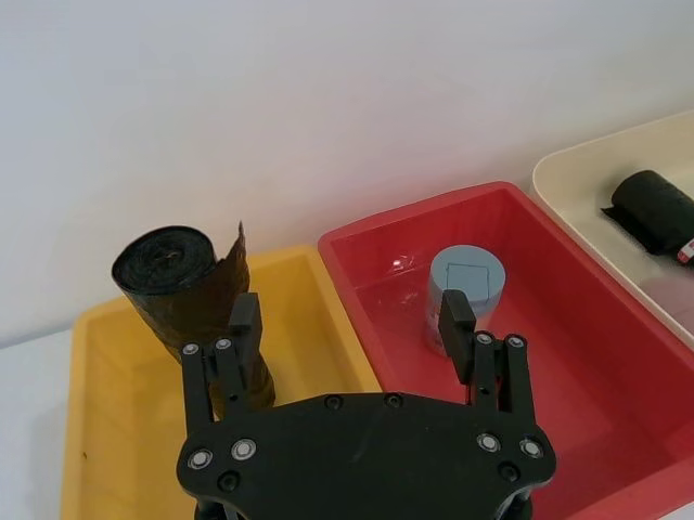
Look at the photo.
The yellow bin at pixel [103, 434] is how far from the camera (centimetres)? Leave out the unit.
27.7
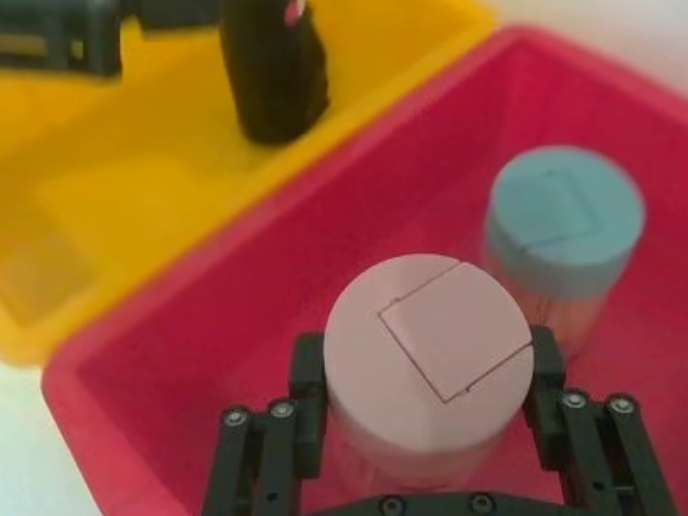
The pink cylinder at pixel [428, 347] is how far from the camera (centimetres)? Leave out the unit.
15.0
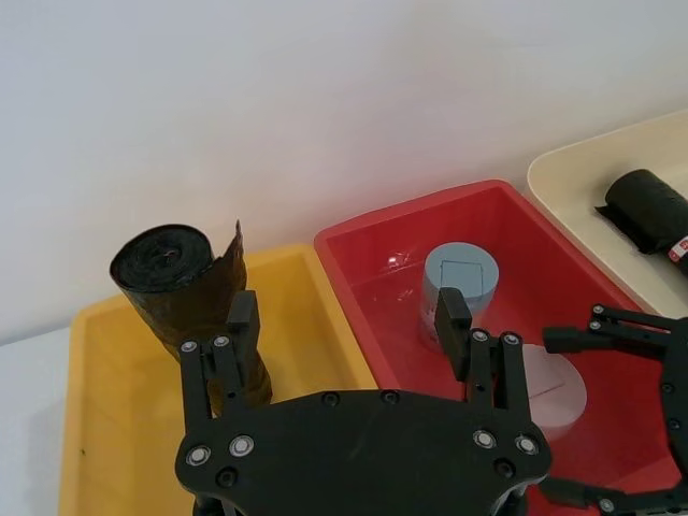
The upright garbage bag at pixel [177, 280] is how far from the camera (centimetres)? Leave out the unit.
19.3
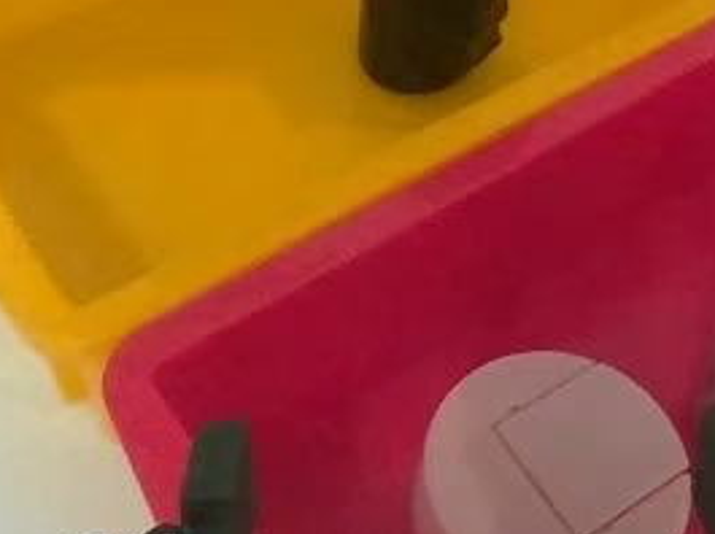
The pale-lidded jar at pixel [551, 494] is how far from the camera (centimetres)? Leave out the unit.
19.5
